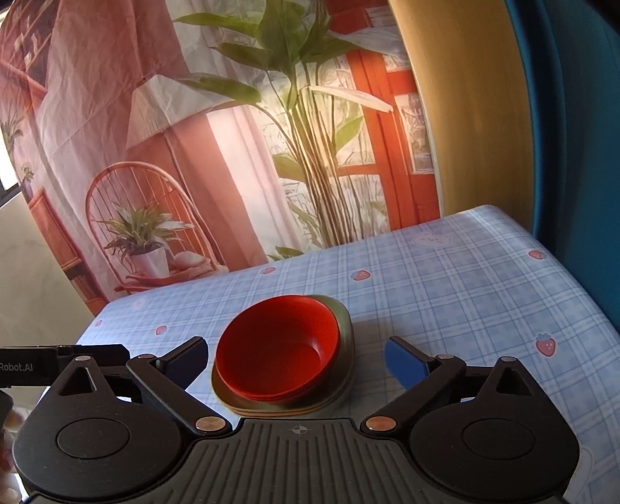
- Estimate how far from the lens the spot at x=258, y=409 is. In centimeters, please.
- 23.1 centimeters
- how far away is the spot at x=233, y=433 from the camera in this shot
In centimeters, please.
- 5.5 centimeters
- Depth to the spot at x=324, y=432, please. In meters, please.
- 0.056 meters
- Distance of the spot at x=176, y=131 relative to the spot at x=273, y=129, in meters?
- 0.207 meters
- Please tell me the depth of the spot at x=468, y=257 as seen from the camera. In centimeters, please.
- 36.6 centimeters
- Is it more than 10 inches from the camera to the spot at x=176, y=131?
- yes
